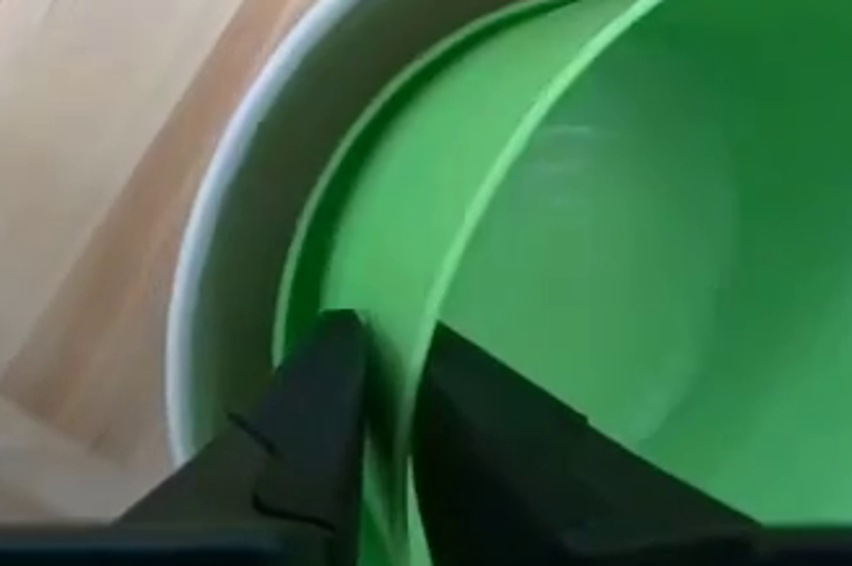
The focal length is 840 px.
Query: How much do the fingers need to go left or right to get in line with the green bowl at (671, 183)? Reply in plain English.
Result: Looks like 2.4 inches right.
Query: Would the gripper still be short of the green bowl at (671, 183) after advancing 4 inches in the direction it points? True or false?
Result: False.
